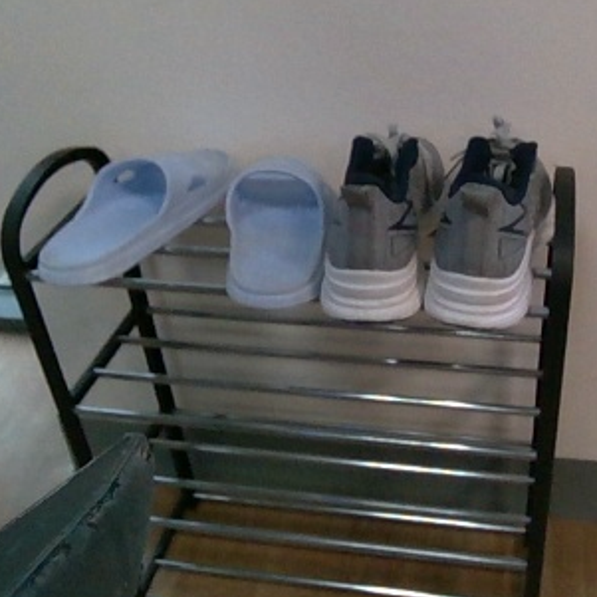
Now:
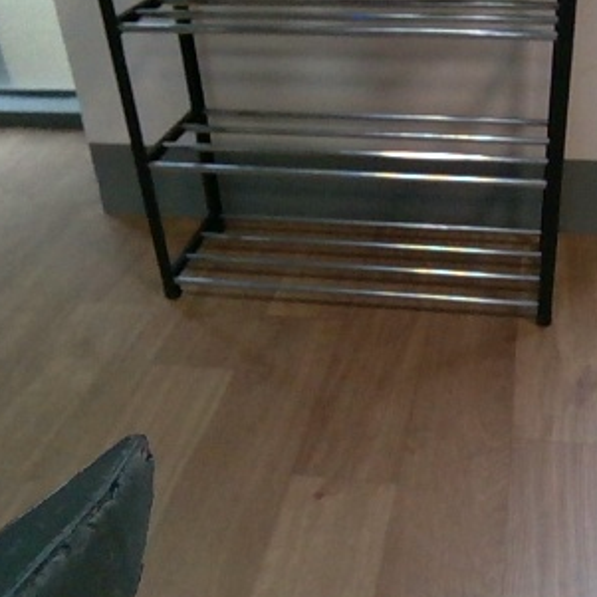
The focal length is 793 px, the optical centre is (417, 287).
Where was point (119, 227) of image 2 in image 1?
hidden
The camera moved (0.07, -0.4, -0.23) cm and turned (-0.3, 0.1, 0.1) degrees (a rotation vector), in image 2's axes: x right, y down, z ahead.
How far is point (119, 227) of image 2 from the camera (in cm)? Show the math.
In image 1: hidden, so can't triangulate
Depth by eye ≈ 121.2 cm
